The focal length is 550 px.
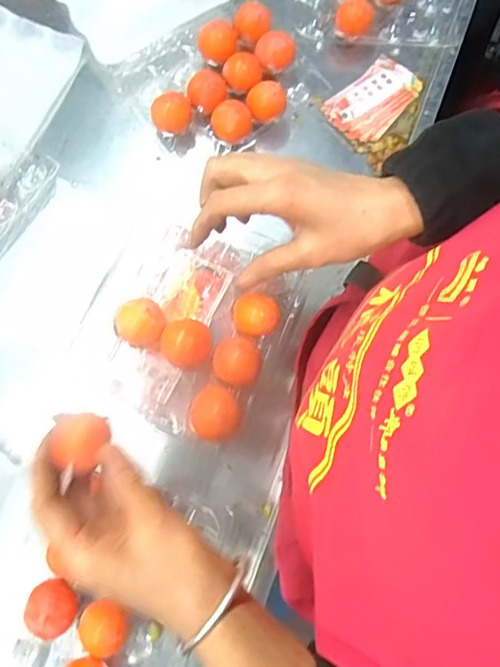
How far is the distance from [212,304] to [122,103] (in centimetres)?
26.8

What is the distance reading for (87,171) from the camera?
0.589 m

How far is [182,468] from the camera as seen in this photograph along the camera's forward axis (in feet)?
1.789

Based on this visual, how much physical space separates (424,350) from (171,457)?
0.362 metres

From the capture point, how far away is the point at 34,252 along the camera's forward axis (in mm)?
569

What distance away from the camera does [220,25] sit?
568 millimetres

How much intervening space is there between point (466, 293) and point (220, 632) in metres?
0.238

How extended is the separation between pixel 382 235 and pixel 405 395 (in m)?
0.157

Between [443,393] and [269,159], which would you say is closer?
[443,393]

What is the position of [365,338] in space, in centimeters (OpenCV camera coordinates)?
(6.2, 0.2, 29.4)

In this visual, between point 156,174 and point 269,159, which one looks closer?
point 269,159

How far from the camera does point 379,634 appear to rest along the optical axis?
0.217 meters

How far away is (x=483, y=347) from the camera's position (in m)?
0.204

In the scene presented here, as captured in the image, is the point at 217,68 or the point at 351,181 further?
the point at 217,68

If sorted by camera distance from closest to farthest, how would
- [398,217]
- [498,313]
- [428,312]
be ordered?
[498,313]
[428,312]
[398,217]

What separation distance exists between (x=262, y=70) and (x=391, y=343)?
0.439 metres

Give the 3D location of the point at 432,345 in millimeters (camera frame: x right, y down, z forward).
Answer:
(77, 5, 232)

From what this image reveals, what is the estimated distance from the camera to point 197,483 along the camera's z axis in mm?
548

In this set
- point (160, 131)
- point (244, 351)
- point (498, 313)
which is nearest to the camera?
point (498, 313)

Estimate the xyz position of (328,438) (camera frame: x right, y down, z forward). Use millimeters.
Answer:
(42, 56, 301)

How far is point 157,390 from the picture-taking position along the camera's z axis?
0.501 meters

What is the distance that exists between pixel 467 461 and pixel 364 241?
7.99 inches

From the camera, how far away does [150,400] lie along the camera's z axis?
1.644 ft
